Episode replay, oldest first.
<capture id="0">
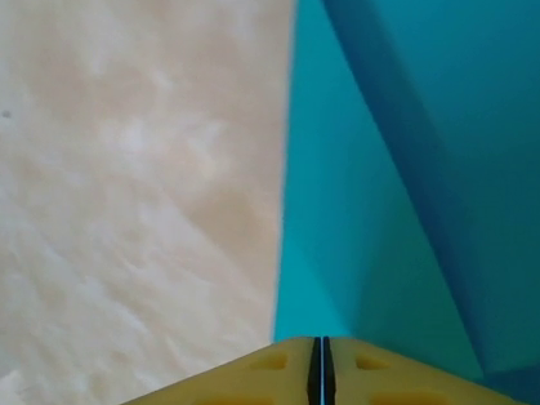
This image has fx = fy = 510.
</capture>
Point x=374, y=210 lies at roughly 11.0 centimeters from the camera.
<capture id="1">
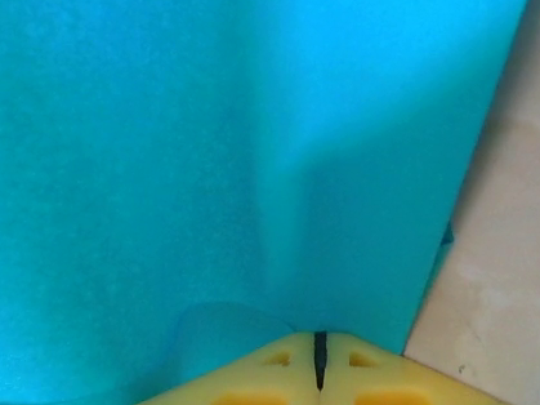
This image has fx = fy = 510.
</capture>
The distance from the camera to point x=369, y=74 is 6.1 centimeters.
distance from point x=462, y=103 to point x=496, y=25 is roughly 1.0 centimeters
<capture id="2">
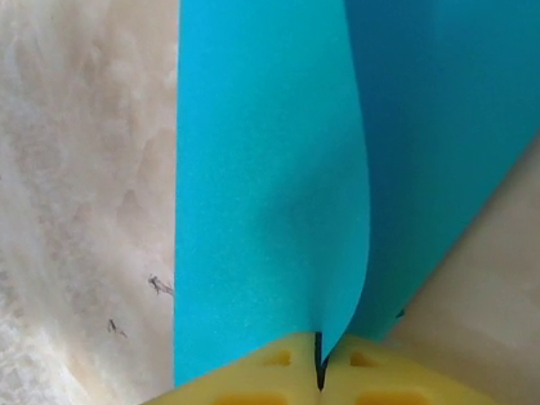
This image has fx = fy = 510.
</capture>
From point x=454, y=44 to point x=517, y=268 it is 3.4 centimeters.
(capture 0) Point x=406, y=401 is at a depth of 7.0 centimeters.
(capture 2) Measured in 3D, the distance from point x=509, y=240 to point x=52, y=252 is 21.0 centimeters.
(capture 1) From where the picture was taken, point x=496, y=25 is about 4.8 centimeters away.
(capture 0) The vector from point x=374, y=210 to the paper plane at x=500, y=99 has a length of 3.6 centimeters.
